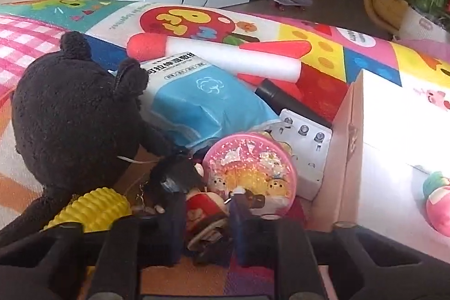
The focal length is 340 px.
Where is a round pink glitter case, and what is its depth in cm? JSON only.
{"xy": [249, 173], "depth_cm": 17.8}
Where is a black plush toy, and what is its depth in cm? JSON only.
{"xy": [78, 118], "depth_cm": 15.4}
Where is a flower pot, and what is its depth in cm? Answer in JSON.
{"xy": [443, 3], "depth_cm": 94.5}
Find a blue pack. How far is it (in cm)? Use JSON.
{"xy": [206, 104], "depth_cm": 21.0}
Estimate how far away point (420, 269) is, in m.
0.060
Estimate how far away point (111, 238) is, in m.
0.080
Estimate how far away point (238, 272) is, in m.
0.169
